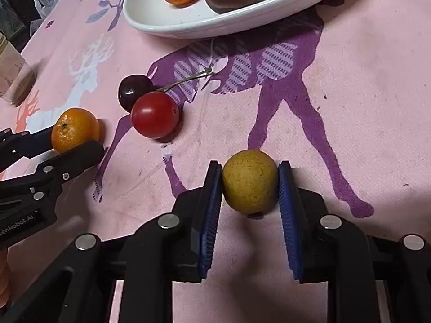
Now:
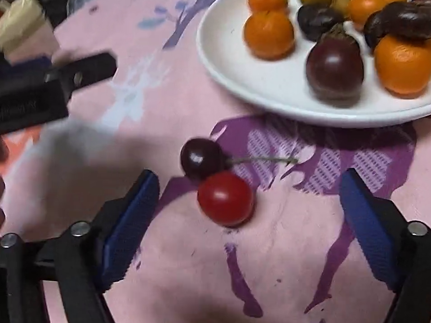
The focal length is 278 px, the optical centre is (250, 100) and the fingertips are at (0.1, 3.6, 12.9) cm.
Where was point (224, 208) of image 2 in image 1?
[151, 122]
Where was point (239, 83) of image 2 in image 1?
[161, 28]
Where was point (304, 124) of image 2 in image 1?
[214, 39]
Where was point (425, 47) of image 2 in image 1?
out of view
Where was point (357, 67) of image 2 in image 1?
out of view
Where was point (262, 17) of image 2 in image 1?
out of view
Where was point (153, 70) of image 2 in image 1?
[101, 49]
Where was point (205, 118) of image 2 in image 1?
[141, 67]
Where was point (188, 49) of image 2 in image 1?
[121, 19]
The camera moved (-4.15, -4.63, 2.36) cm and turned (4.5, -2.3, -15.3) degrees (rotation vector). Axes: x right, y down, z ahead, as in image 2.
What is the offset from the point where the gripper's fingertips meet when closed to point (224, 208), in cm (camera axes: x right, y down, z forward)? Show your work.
In image 1: (151, 122)
Lens distortion: too large to triangulate
Estimated depth ≈ 13.2 cm
Right of the camera ≈ -1.3 cm
Down from the camera ≈ 5.5 cm
Offset = (right, down, depth) - fingertips = (-1.3, 5.5, 13.2) - (0.1, 3.6, 12.9) = (-1.4, 1.9, 0.3) cm
Would the fingertips close on that exact spot? no
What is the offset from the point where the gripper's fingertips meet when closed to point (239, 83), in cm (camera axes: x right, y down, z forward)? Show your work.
In image 1: (161, 28)
Lens distortion: too large to triangulate
Estimated depth ≈ 20.3 cm
Right of the camera = (x - centre x) · depth / focal length = (239 - 250) · 20.3 / 278 = -0.8 cm
Down from the camera = (y - centre y) · depth / focal length = (83 - 100) · 20.3 / 278 = -1.2 cm
Offset = (right, down, depth) - fingertips = (-0.8, -1.2, 20.3) - (0.1, 3.6, 12.9) = (-0.9, -4.8, 7.4) cm
Would the fingertips close on that exact spot? no
